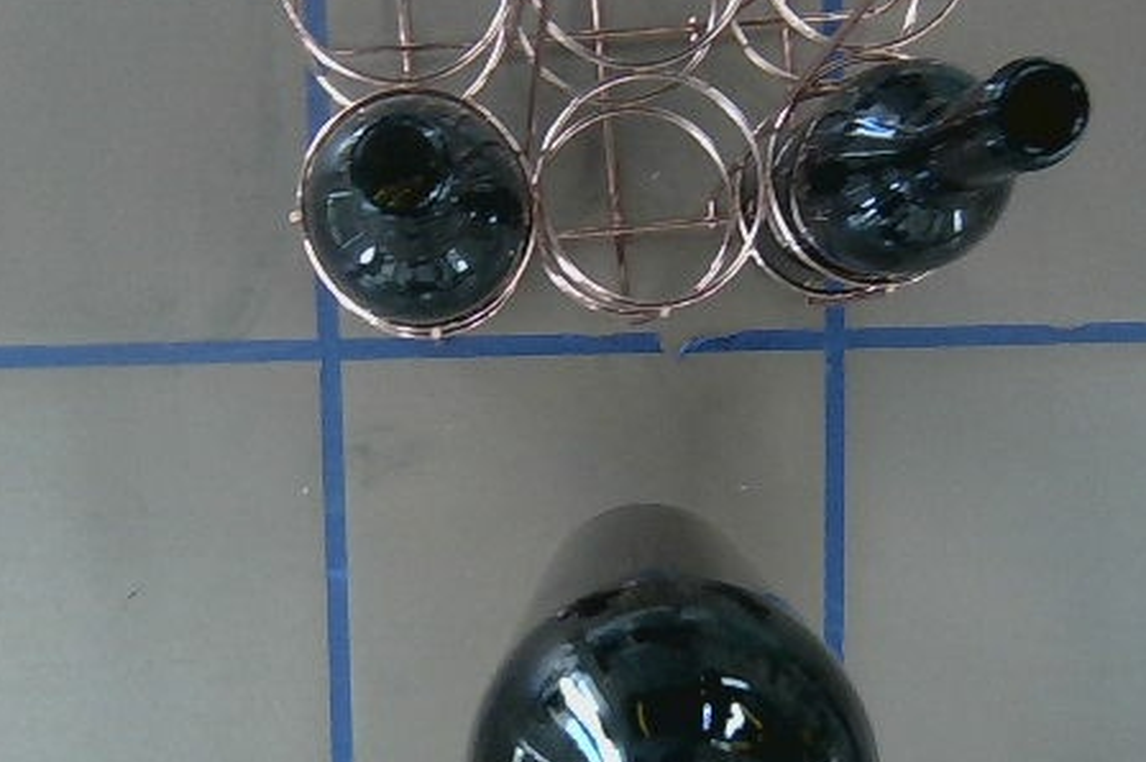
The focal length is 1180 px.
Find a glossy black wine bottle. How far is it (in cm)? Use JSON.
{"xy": [891, 175], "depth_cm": 38.5}
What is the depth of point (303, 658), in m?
0.554
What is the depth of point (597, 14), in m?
0.538
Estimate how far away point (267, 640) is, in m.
0.552
